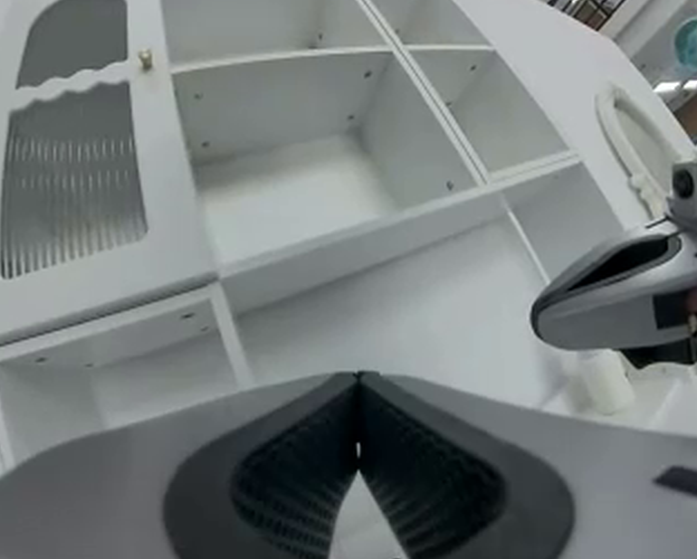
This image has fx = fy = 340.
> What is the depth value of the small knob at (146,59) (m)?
Depth: 0.358 metres.
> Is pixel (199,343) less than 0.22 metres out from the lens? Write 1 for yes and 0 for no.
0
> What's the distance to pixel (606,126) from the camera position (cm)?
Roughly 106.3 centimetres from the viewpoint.
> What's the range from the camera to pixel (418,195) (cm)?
The depth is 63.0 centimetres.
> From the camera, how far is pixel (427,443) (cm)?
Looks like 8.0 centimetres.
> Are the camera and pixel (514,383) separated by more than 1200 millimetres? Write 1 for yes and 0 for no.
0
